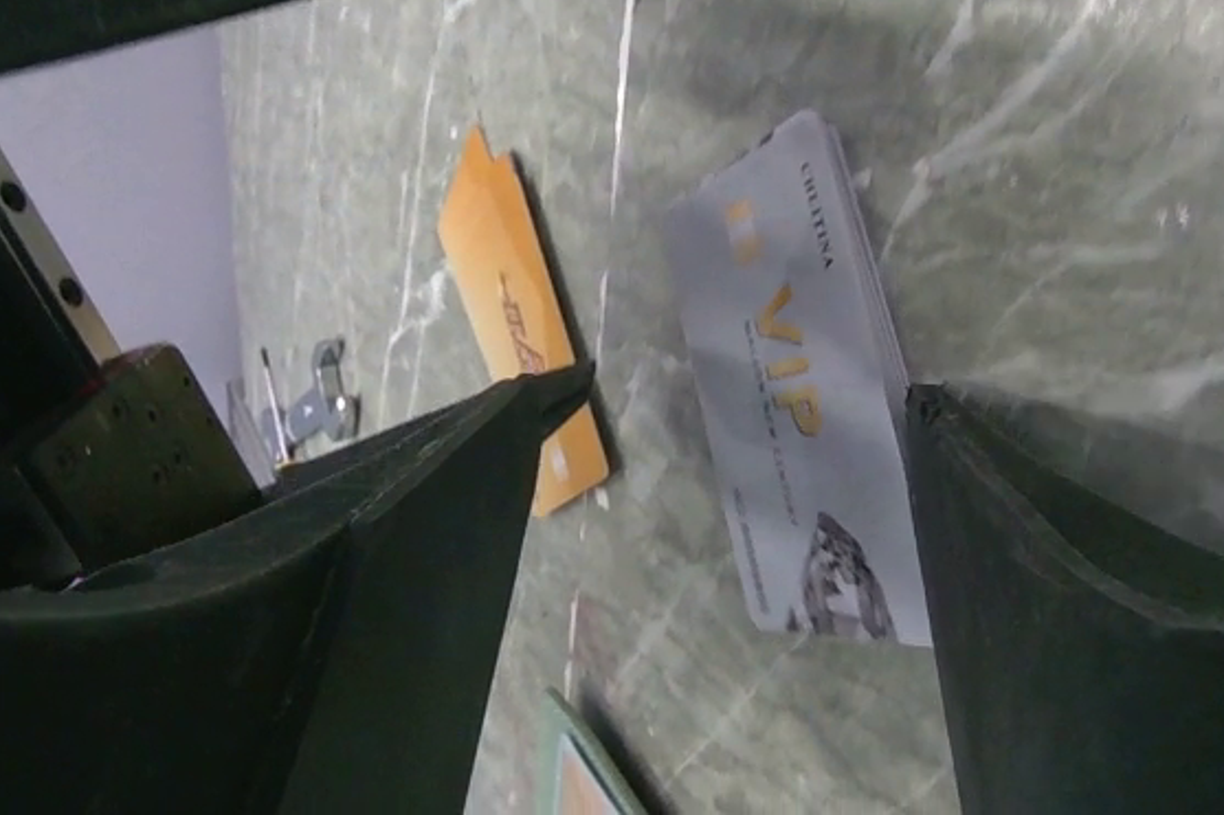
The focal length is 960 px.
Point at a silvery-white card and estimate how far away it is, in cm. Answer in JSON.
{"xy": [798, 374], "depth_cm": 16.9}
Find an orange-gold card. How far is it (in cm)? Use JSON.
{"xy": [488, 242], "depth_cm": 28.0}
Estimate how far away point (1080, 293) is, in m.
0.128
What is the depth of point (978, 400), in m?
0.144
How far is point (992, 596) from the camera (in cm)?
9.3
